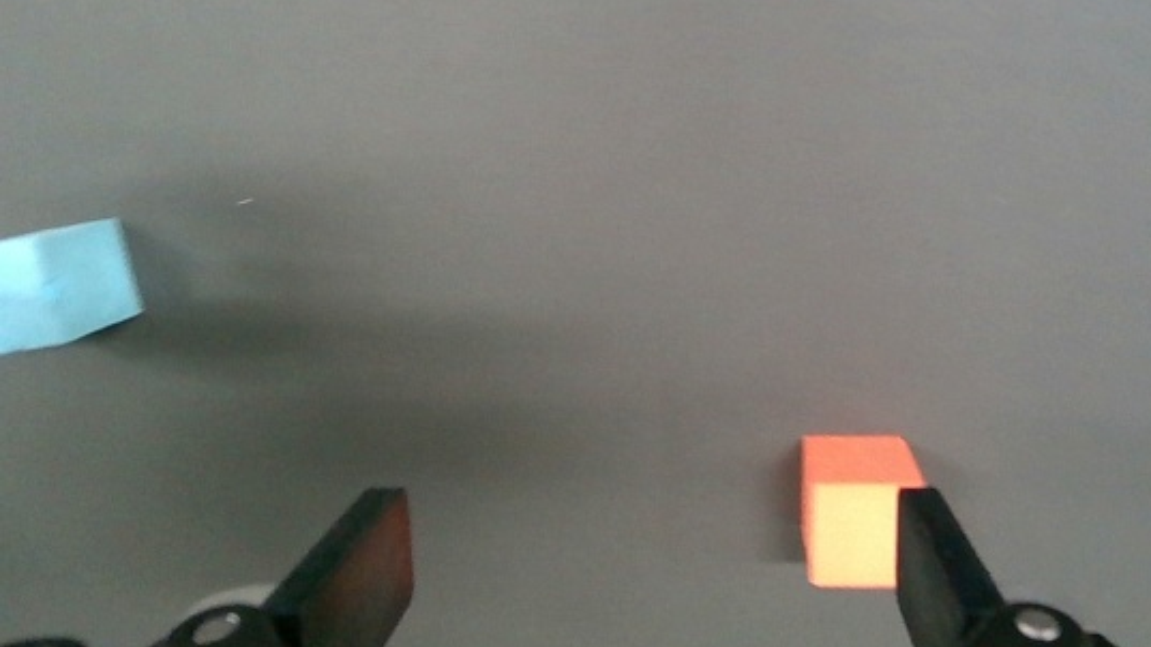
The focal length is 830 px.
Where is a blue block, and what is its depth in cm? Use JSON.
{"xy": [67, 288], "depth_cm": 46.8}
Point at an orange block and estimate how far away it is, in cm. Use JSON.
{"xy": [858, 513], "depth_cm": 45.6}
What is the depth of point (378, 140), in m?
0.490
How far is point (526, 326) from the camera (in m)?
0.506
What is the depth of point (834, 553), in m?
0.461
